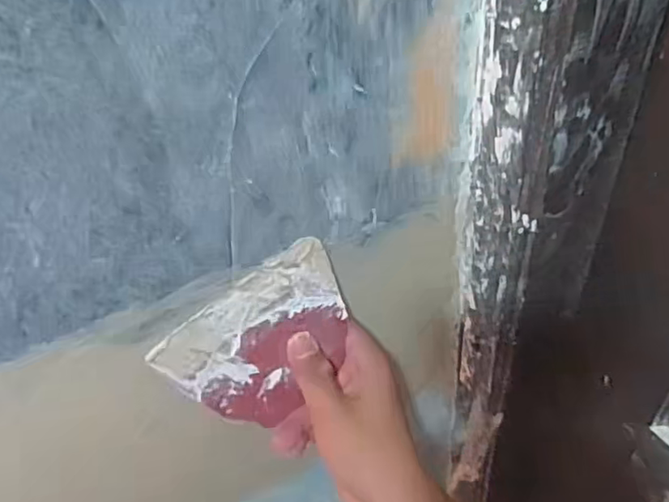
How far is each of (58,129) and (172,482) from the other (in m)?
0.470

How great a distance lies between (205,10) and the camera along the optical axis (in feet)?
0.819

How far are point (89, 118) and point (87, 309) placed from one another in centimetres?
10.8

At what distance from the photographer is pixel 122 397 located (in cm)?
59.9

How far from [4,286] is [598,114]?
0.334 meters

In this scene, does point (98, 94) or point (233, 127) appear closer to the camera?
point (98, 94)

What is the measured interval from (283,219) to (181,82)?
0.107 metres

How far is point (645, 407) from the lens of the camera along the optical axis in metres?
0.495

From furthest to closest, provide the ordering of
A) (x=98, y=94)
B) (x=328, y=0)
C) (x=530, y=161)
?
1. (x=530, y=161)
2. (x=328, y=0)
3. (x=98, y=94)

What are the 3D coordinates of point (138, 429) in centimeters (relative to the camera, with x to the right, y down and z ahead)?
(-20.2, 18.4, 60.5)

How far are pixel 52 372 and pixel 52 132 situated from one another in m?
0.376

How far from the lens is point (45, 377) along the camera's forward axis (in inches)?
21.63

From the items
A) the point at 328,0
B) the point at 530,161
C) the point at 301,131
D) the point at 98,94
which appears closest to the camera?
the point at 98,94

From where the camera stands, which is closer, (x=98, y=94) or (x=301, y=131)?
(x=98, y=94)

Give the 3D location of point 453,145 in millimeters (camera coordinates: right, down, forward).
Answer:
(76, -68, 377)

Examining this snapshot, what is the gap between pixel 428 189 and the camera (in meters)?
0.393

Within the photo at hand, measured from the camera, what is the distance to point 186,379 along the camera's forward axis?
0.363 m

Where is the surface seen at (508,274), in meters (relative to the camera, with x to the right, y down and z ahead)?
(0.126, 0.017, 0.427)

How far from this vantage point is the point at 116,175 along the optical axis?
275 mm

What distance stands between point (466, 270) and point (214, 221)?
22.8 cm

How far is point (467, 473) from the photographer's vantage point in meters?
0.693

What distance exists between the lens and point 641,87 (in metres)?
0.352

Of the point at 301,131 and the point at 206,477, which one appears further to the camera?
the point at 206,477
